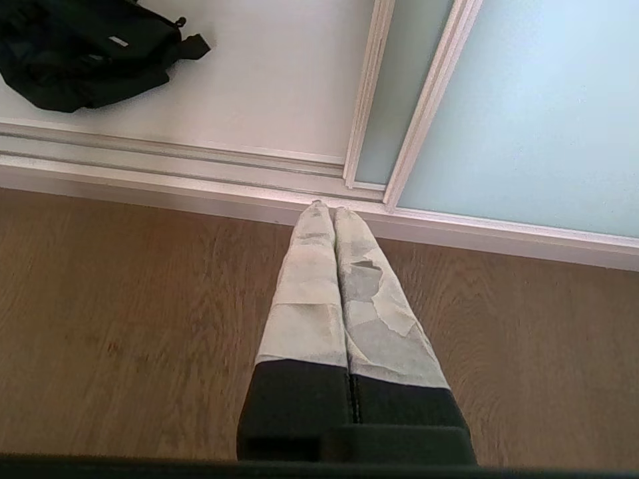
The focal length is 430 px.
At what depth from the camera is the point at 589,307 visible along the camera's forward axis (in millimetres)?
813

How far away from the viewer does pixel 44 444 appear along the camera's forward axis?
0.607 meters

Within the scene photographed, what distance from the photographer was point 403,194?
69.9cm

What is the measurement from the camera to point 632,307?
0.824m

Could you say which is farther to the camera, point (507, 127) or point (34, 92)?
point (34, 92)

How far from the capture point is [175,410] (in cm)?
65.4

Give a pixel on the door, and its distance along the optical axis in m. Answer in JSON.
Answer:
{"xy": [560, 113], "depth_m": 0.512}

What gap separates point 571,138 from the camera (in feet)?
1.800

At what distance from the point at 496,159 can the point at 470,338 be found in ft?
1.071

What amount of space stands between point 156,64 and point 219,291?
45.3cm

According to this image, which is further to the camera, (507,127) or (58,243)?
(58,243)

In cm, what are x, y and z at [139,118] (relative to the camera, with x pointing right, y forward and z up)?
(-34.7, 79.8, 23.4)

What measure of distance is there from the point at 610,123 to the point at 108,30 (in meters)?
0.827

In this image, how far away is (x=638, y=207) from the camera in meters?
0.672

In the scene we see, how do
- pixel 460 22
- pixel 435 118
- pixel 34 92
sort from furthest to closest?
pixel 34 92
pixel 435 118
pixel 460 22

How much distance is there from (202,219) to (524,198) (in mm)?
554

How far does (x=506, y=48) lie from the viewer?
440mm

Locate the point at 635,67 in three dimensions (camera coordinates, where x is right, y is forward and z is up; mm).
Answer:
(319, 450, 175)
